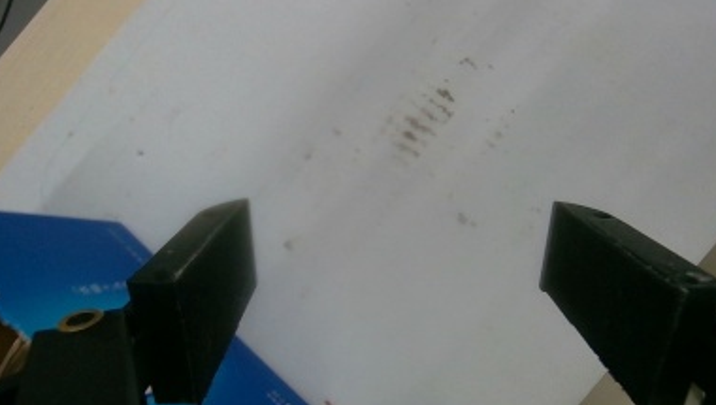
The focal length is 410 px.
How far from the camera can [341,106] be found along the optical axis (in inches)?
13.65

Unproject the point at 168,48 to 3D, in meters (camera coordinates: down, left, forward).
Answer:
(-0.137, 0.168, 0.363)

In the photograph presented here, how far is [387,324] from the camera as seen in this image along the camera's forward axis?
1.080ft

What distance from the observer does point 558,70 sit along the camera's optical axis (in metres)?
0.34

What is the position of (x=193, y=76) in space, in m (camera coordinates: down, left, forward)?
(-0.111, 0.144, 0.359)

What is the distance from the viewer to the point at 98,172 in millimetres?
359

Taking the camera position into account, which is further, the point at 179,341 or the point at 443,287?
the point at 443,287

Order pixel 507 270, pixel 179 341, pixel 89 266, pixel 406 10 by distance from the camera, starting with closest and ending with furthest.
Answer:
pixel 179 341 → pixel 89 266 → pixel 507 270 → pixel 406 10

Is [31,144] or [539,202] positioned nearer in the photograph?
[539,202]

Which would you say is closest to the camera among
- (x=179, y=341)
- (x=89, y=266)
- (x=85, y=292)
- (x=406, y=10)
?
(x=179, y=341)

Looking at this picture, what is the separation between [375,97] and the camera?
1.132 ft

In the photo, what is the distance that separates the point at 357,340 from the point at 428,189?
0.446ft

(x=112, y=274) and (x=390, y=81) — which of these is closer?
(x=112, y=274)

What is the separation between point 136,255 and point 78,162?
0.11m

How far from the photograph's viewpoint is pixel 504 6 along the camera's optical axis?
1.125 feet

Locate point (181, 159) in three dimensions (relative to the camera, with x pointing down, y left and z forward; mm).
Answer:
(-37, 152, 354)

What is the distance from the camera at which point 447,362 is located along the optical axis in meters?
0.32

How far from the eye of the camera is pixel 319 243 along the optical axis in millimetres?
339

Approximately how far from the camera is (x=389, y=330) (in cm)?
32.9

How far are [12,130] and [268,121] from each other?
0.801ft

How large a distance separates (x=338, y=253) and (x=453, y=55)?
0.19m

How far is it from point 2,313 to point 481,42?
36.0cm

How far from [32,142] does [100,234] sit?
13.3 cm
